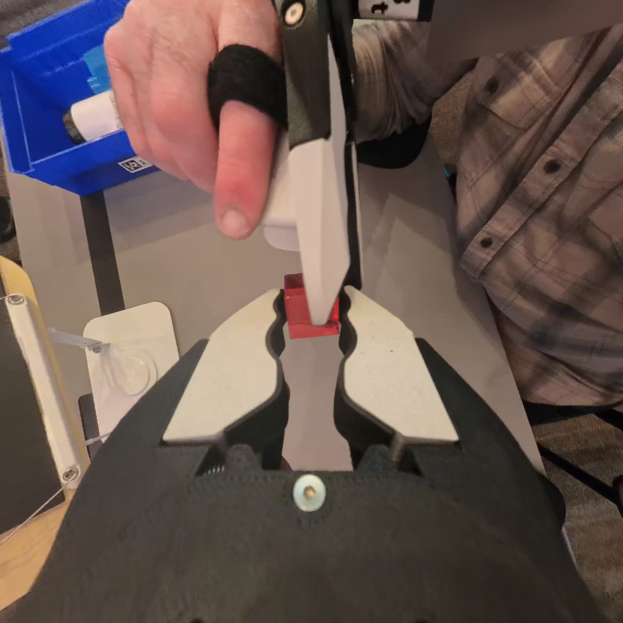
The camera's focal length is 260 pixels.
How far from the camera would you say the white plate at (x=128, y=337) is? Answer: 44.6 centimeters, roughly.
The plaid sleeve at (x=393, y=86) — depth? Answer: It's roughly 34.0 centimeters from the lens.
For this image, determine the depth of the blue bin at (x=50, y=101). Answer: 46.7 centimeters or so.
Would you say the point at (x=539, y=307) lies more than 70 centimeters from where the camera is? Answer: no
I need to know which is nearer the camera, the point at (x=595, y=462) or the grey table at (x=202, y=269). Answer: The grey table at (x=202, y=269) is closer to the camera.
